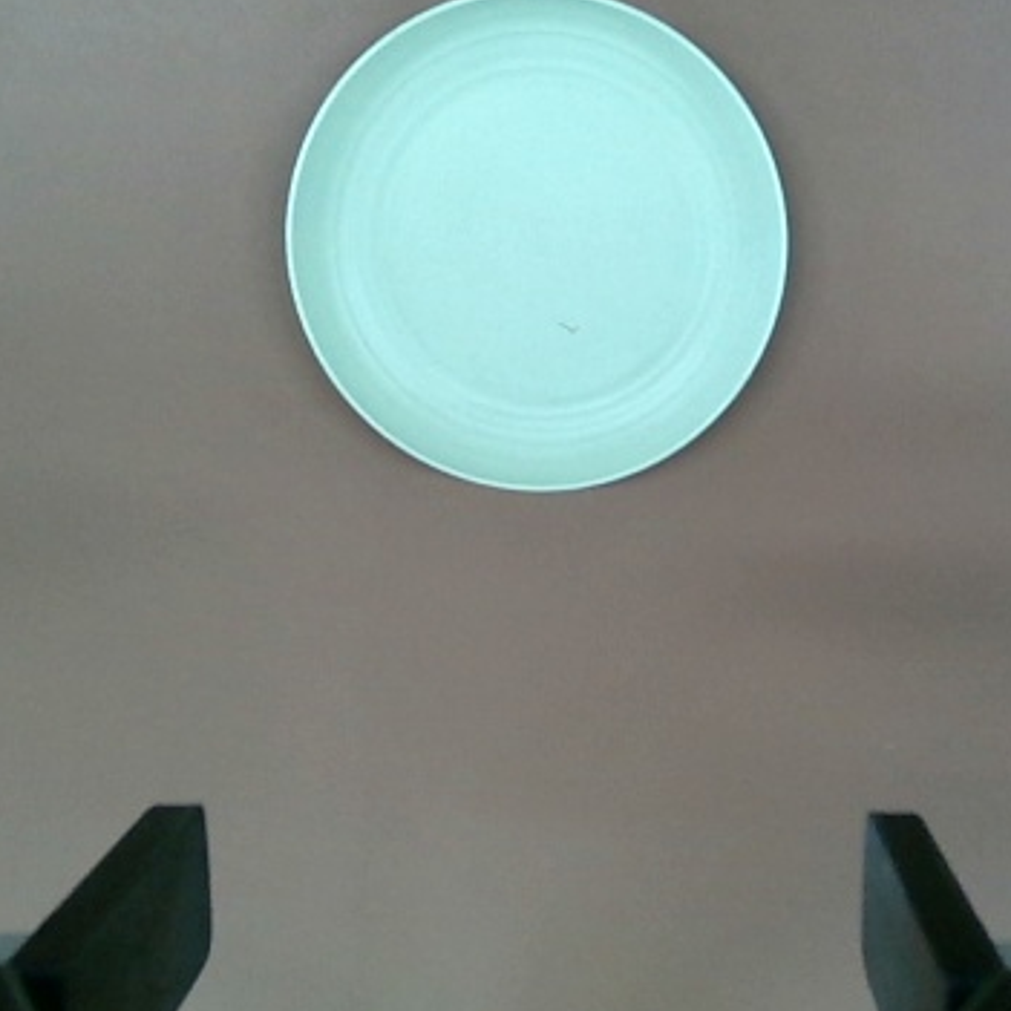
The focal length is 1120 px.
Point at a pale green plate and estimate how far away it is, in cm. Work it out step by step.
Location: (540, 211)
Edges: (286, 239), (784, 239)
Size in the image = 784 - 286 = 498 px
Real size ~ 22.7 cm
Distance from the camera = focal length * real size / size in the image = 1120 * 22.7 / 498 = 51.1 cm
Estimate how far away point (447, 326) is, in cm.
52.9
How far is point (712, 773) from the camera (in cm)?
58.4
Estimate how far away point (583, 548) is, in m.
0.558
